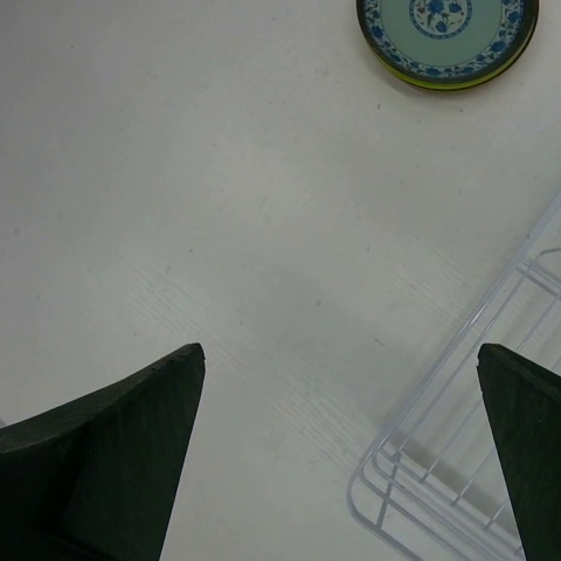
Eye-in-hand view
[request] Is the plate near 438,43 lost if only the left half of the frame is kept?
[reply] Yes
[request] If you cut the photo in half but wanted to keep the plate near 438,43, which half would you keep, left or right?
[reply] Right
